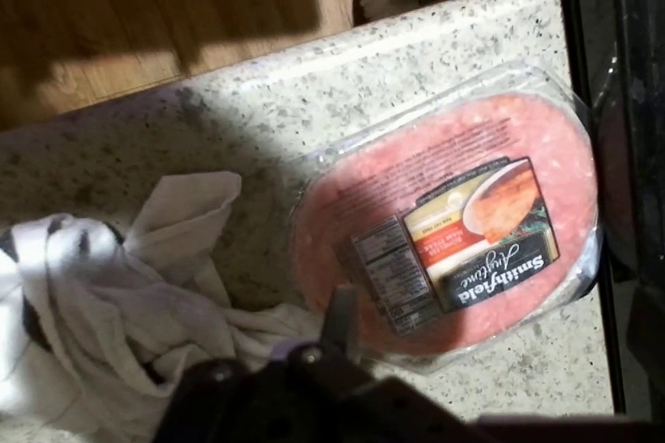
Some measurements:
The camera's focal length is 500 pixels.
1. Is the Smithfield meat package near (445, 223)'s width bigger than 10 centimetres?
1: Yes 2: No
1
2. How far away does the crumpled cloth near (106, 296) sit from the point where this was shot?
1: 56.8 centimetres 2: 26.0 centimetres
2
3. How long would a straight line from the crumpled cloth near (106, 296) to the Smithfield meat package near (445, 223) be?
1: 34.5 centimetres 2: 20.2 centimetres
2
